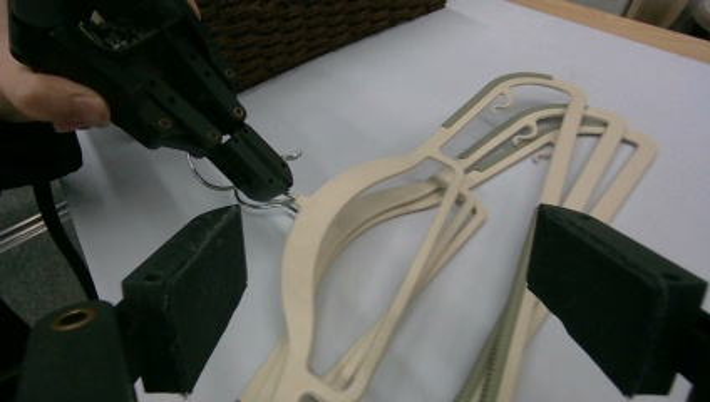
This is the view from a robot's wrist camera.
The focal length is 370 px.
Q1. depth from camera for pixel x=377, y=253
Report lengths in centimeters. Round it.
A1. about 22 cm

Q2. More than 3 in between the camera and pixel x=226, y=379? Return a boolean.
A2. true

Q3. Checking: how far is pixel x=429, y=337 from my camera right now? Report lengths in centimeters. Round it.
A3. about 19 cm

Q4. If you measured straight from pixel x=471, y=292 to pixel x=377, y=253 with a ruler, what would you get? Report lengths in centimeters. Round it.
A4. about 6 cm

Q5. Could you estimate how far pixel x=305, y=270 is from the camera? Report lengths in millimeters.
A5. about 180 mm

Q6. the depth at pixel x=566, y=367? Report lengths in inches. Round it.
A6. about 7 in

